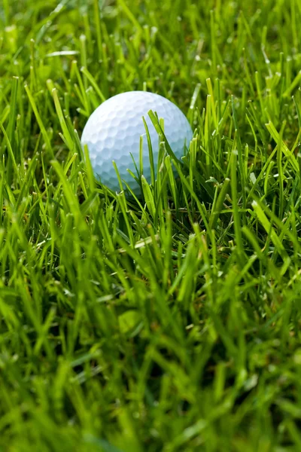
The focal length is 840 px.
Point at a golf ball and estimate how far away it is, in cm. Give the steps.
Position in the image: (127, 133)
Edges: (90, 160), (177, 108)
Span in the image = √((177 − 90)² + (160 − 108)²) = 101 px
Actual span ≈ 3.9 cm
Distance = focal length × actual span ÷ span in the image = 840 × 3.9 ÷ 101 = 32.4 cm
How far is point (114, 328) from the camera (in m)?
0.252
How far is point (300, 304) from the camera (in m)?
0.258
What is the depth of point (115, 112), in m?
0.322
